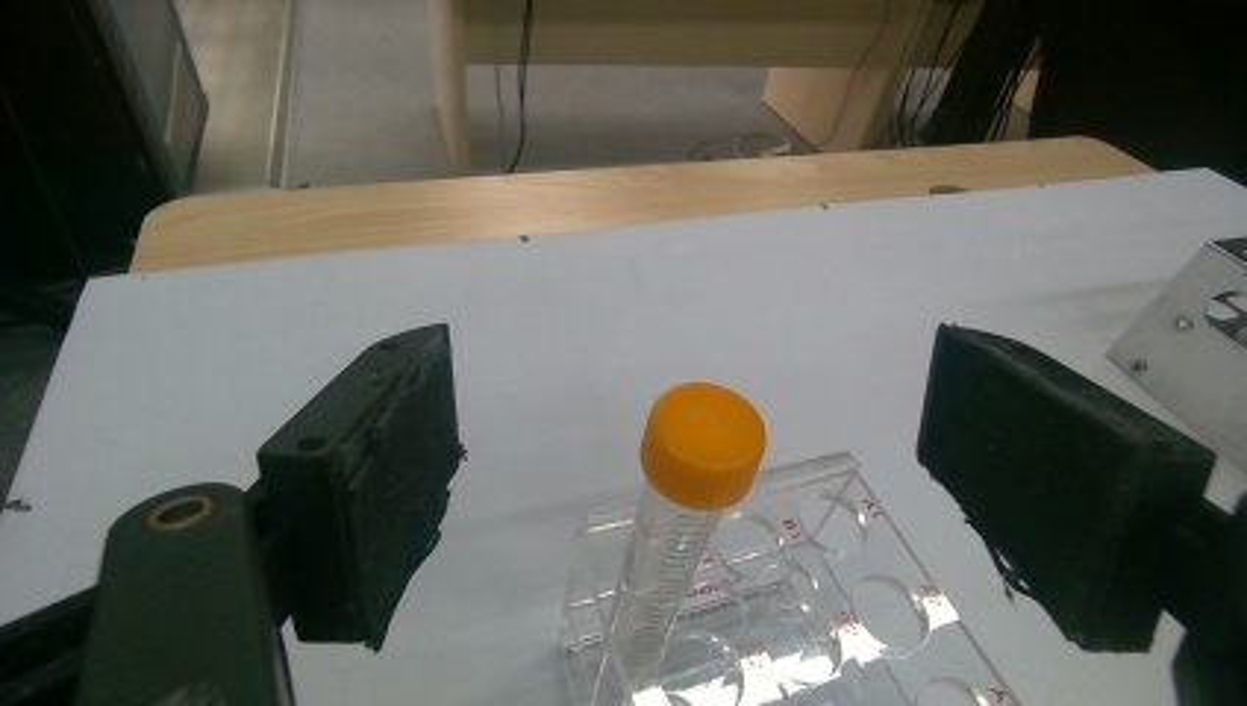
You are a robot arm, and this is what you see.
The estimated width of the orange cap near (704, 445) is 2cm.
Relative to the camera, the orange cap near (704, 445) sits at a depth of 11cm.
